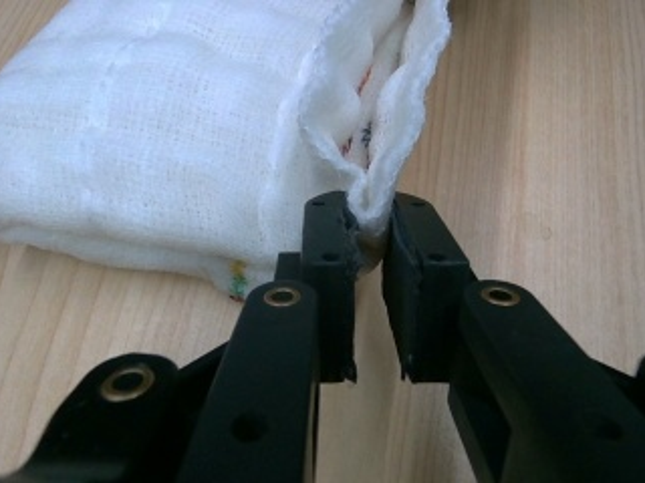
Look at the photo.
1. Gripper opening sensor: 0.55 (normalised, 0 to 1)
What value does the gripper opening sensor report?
0.55 (normalised)
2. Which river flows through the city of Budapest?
The Danube
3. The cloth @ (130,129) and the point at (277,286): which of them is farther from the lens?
Ranking the cloth @ (130,129) and the point at (277,286) by depth, the farther comes out as the cloth @ (130,129).
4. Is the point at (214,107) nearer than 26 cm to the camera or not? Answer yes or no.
yes
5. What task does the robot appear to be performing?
The gripper appears to be grasping the edge of a folded white cloth, possibly to fold or unfold it.
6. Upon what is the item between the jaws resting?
The white cloth is resting on a light wooden surface.
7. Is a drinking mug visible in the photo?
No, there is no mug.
